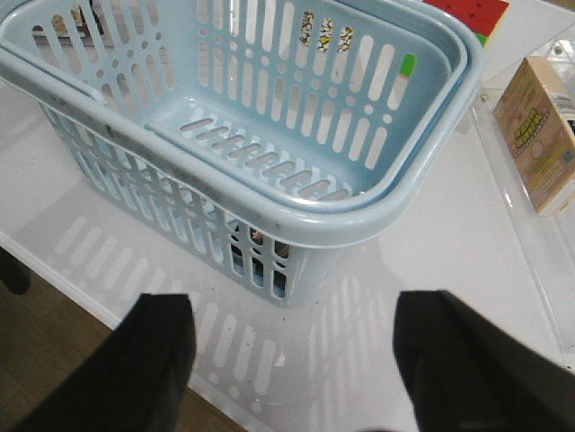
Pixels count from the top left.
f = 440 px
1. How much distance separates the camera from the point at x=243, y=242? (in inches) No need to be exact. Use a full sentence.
The point at x=243, y=242 appears at a camera distance of 12in.
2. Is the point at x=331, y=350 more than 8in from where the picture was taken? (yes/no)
Yes.
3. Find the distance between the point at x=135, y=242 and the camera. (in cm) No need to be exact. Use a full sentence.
Relative to the camera, the point at x=135, y=242 sits at a depth of 41cm.
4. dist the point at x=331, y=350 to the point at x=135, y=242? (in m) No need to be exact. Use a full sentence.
The straight-line distance between the point at x=331, y=350 and the point at x=135, y=242 is 0.20m.
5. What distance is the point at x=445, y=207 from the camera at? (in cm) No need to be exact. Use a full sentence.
The point at x=445, y=207 appears at a camera distance of 46cm.
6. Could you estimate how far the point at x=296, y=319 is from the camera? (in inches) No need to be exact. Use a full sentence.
The point at x=296, y=319 sits 15in from the camera.
